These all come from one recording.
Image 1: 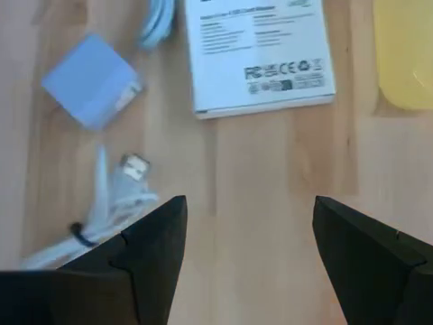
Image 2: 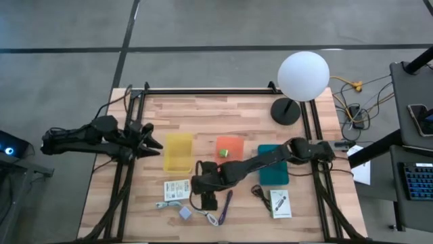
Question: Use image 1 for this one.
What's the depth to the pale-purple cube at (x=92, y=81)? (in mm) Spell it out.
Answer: One hundred eighty-two millimetres.

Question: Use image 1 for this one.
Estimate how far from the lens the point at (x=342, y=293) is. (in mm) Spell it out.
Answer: Eighty-six millimetres.

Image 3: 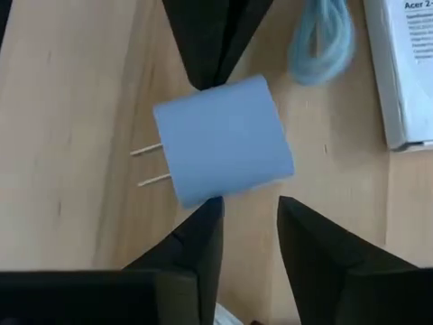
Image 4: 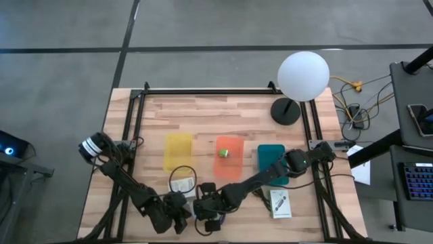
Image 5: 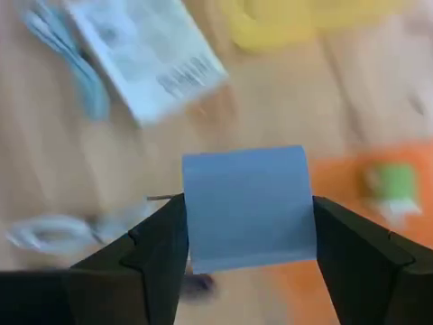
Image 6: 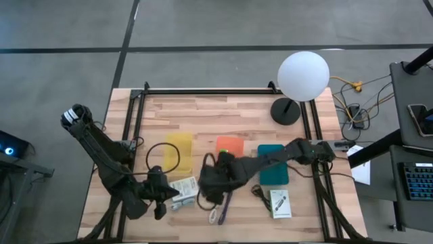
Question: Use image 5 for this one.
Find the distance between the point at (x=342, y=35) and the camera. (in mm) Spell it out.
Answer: Two hundred sixty-five millimetres.

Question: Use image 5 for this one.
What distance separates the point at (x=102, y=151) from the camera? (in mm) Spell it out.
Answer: Two hundred forty-six millimetres.

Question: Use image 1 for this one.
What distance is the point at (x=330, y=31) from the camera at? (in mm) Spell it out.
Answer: One hundred eighty-three millimetres.

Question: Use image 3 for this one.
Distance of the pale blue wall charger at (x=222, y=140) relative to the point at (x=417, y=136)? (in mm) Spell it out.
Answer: Seventy-five millimetres.

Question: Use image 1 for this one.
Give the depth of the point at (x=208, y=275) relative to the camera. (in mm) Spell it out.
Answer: One hundred seventy-three millimetres.

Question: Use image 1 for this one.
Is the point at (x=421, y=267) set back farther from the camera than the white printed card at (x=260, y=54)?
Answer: No.

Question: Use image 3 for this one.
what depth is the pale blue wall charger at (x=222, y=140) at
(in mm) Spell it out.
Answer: Ninety-eight millimetres.

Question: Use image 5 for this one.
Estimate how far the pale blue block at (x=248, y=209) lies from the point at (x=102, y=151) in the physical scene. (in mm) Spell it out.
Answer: One hundred eighty-four millimetres.

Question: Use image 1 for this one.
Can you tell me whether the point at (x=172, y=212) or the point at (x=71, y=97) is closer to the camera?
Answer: The point at (x=172, y=212).

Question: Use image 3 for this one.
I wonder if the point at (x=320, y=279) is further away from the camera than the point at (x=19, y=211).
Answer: No.

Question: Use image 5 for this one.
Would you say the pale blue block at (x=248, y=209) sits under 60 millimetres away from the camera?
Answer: No.

